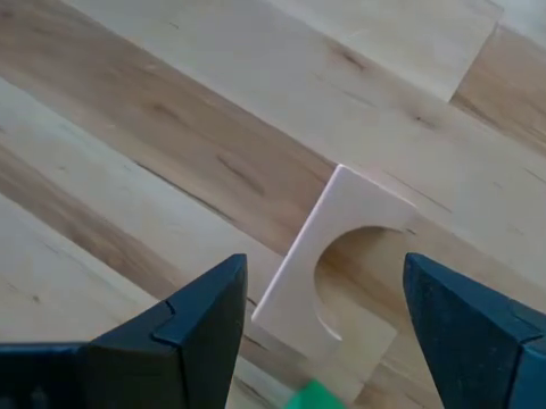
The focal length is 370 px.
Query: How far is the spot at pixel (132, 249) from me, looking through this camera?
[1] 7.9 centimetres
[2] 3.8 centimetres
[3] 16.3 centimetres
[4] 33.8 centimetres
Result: [3]
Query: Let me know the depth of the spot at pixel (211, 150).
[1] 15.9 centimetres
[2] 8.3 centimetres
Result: [1]
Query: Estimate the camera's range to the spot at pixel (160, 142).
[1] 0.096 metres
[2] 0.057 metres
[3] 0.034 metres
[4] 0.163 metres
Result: [4]
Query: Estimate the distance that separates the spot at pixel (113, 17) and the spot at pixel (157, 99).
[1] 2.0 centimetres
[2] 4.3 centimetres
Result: [2]
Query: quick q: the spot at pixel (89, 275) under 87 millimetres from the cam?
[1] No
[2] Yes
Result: [1]
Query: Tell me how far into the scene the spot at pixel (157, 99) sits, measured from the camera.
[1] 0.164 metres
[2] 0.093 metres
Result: [1]
